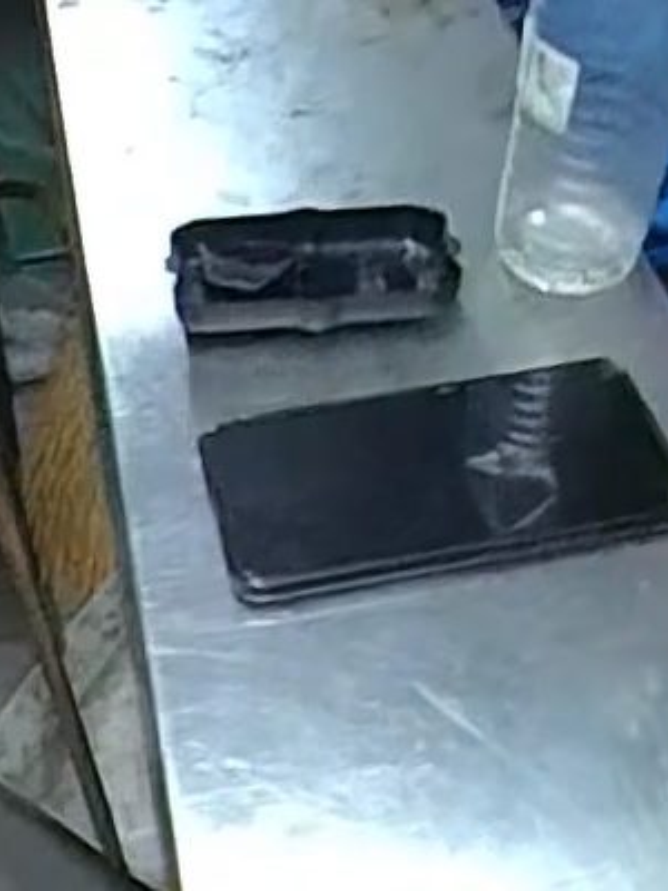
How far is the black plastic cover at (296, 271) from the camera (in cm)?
54.2
